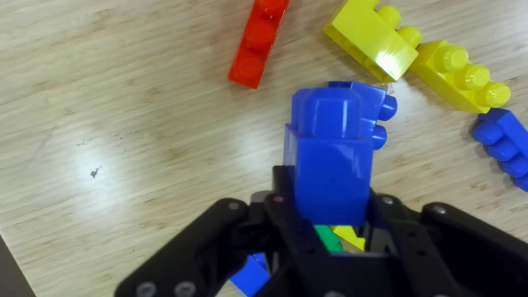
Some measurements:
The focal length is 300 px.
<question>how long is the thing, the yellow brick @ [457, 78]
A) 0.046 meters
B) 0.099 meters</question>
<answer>B) 0.099 meters</answer>
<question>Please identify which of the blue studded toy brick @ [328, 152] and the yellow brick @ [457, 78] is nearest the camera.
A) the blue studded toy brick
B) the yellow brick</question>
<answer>A) the blue studded toy brick</answer>
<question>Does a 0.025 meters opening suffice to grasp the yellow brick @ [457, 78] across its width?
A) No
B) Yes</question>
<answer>A) No</answer>
